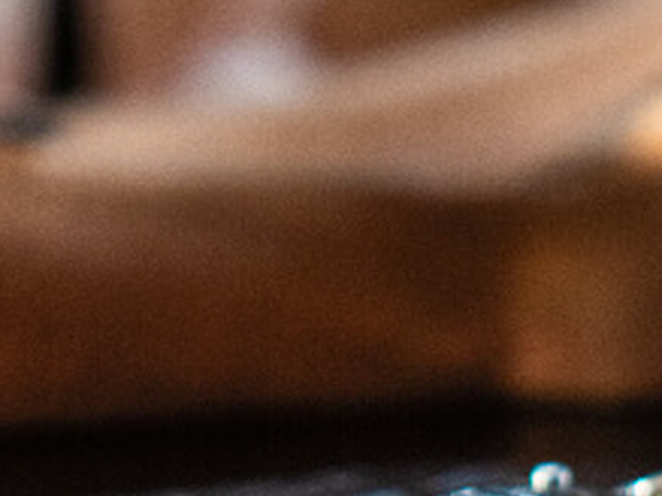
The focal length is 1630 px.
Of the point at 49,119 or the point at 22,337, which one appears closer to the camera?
the point at 22,337

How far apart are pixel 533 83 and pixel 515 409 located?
413 millimetres

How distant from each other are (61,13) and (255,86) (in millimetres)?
206

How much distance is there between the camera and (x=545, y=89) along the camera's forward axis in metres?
1.15

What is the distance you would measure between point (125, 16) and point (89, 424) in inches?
37.7

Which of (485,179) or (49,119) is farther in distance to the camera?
(49,119)

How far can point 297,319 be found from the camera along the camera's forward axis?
77cm

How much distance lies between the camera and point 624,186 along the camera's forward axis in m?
0.81

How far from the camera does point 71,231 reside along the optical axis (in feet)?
2.41

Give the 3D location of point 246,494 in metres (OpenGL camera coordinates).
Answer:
(-0.03, -0.09, -0.62)

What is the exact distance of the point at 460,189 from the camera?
816 mm

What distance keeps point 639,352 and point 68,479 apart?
30 centimetres

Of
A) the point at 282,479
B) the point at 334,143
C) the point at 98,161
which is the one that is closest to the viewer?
the point at 282,479

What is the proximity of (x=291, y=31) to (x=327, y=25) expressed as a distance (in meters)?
0.04

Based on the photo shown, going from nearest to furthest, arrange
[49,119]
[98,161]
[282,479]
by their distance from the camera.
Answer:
[282,479] → [98,161] → [49,119]

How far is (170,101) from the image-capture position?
62.7 inches

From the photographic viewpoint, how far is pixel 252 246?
0.77m

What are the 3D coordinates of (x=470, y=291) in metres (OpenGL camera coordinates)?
(0.07, -0.02, -0.80)

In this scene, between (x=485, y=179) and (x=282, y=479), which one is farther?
(x=485, y=179)

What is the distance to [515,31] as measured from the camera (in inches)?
49.7

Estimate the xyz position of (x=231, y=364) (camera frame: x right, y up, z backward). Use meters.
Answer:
(-0.05, -0.05, -0.75)

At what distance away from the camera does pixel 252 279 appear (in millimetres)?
764

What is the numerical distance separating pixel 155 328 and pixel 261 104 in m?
0.51
